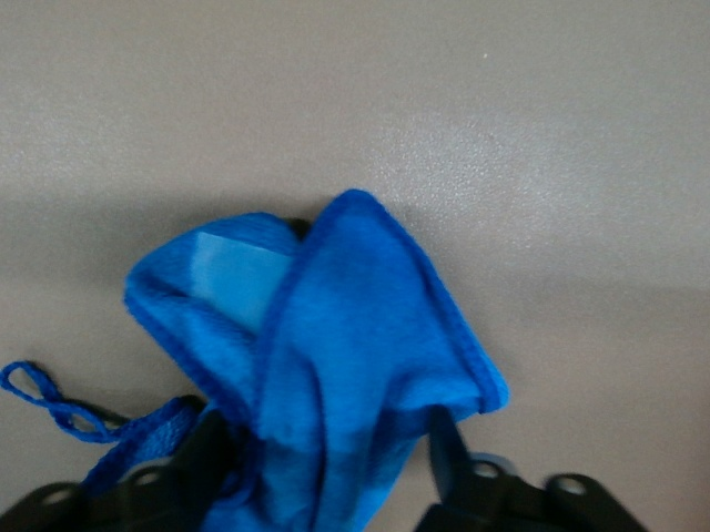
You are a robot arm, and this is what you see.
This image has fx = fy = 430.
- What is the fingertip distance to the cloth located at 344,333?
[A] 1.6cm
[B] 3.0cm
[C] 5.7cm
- [C]
